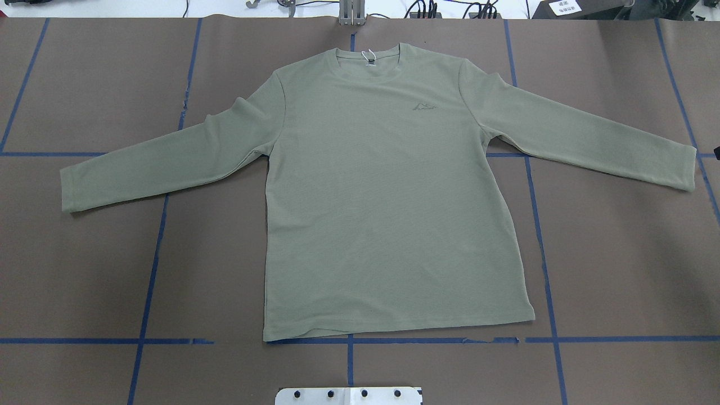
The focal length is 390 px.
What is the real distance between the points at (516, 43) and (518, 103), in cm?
19.0
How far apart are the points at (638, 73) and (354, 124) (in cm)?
72.4
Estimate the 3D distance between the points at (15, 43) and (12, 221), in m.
0.489
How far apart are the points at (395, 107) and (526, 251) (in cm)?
44.0
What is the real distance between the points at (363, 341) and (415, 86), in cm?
60.2
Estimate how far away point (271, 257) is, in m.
0.802
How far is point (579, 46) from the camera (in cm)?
102.3
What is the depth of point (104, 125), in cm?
92.2
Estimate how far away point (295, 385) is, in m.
0.723
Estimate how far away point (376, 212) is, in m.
0.849
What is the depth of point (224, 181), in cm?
87.0
